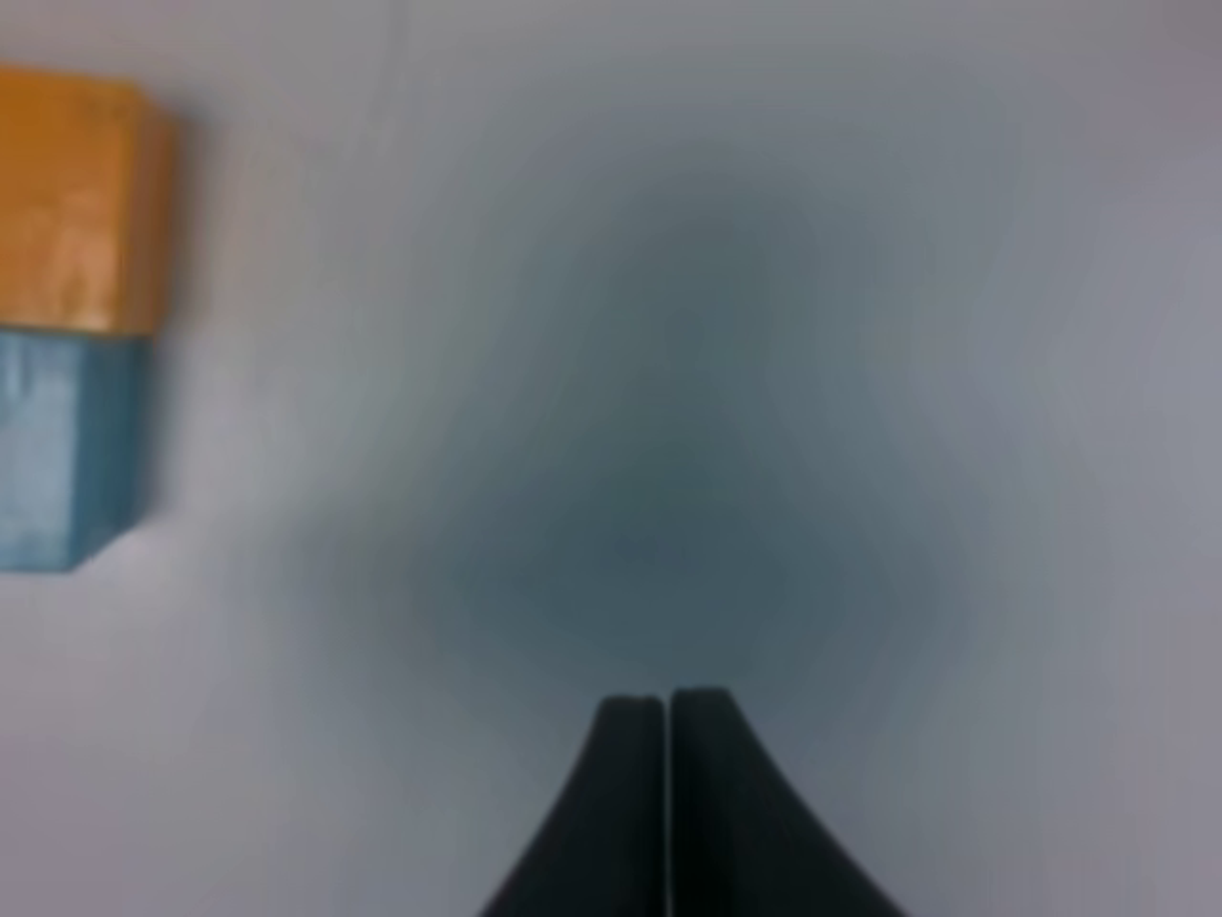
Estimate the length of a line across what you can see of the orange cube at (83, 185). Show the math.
True size ≈ 4.0 cm
Endpoints: (78, 332), (87, 79)
Size in the image = √((87 - 78)² + (332 - 79)²) = 253 px
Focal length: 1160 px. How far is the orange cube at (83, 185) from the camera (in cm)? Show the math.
Distance = focal length · true size / size in the image = 1160 · 4.0 / 253 = 18.3 cm
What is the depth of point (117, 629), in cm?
22.9
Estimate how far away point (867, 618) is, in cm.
25.3
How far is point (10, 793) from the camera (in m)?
0.228
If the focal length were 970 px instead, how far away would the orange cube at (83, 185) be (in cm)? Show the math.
Distance = focal length · true size / size in the image = 970 · 4.0 / 253 = 15.3 cm
